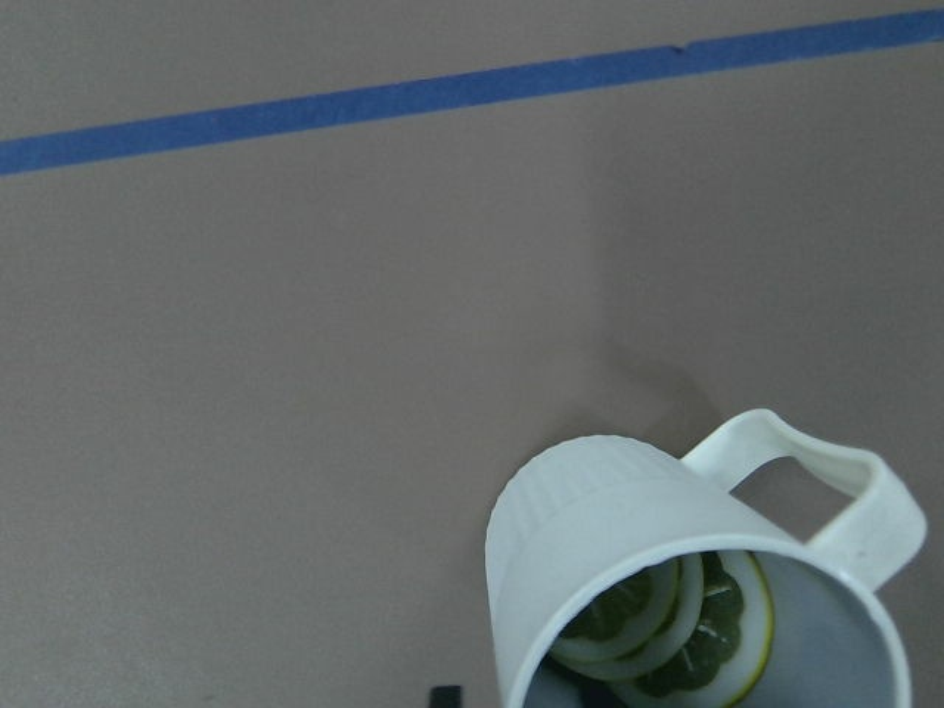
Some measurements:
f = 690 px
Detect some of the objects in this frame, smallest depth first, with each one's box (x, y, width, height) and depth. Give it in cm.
1. white mug: [485, 410, 441, 298], 16.7 cm
2. lemon slice: [609, 550, 165, 158], 19.0 cm
3. lemon slice: [558, 555, 146, 126], 19.3 cm
4. lemon slice: [550, 559, 130, 103], 19.5 cm
5. blue tape strip: [0, 10, 944, 164], 21.3 cm

